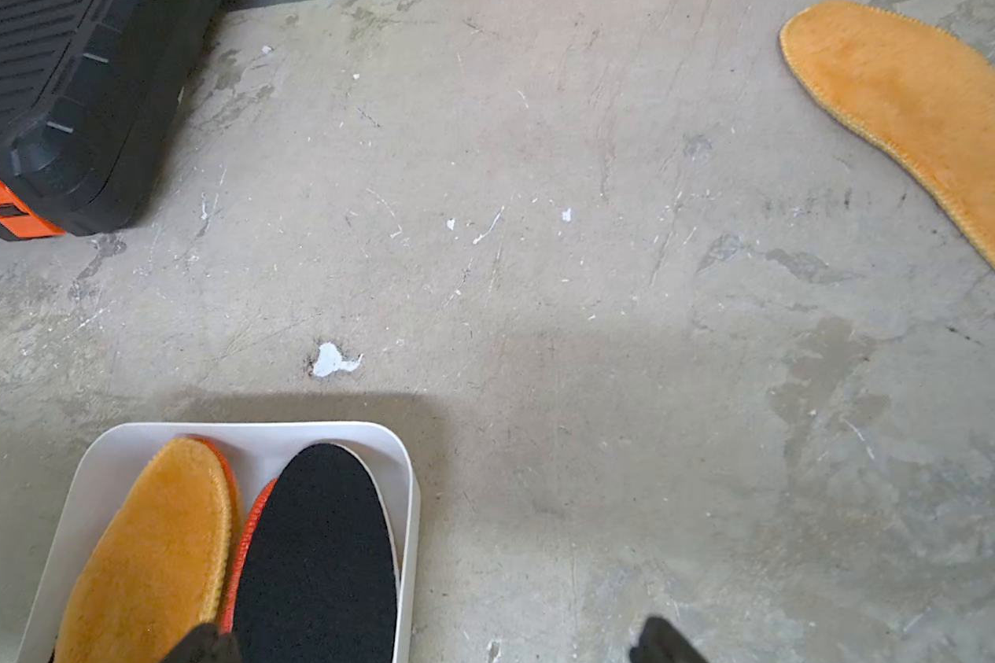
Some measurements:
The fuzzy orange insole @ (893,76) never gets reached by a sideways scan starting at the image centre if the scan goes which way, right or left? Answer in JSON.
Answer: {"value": "left"}
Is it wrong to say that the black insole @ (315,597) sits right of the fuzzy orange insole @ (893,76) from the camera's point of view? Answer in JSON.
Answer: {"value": "yes"}
